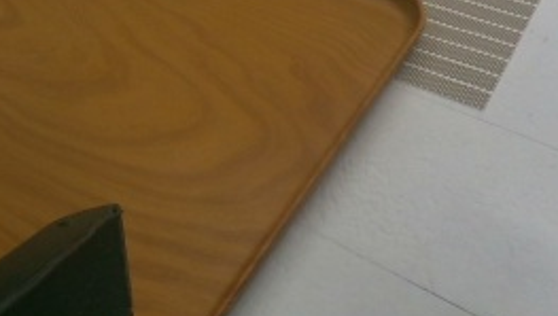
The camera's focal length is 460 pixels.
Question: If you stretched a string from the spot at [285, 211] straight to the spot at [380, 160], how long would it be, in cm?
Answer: 5 cm

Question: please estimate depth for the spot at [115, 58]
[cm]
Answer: 27 cm

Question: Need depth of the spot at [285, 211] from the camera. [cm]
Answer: 20 cm

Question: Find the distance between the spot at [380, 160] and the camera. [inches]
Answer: 8 in

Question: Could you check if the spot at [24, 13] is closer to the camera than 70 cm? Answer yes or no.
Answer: Yes

